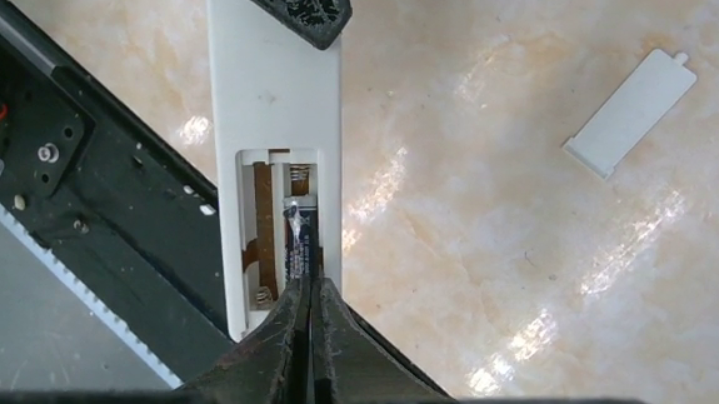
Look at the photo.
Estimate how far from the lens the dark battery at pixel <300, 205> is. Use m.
0.158 m
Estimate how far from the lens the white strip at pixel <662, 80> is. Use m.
0.254 m
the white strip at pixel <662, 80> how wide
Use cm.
2.4 cm
